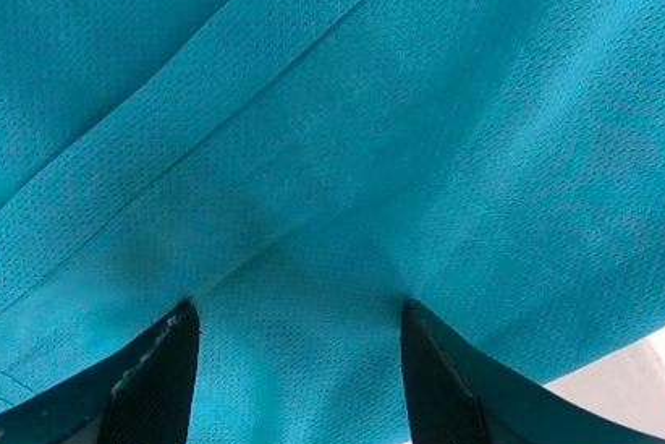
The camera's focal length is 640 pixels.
Input: Horizontally speaking, is the hem near (198, 104) right of the tool tip?
Output: no
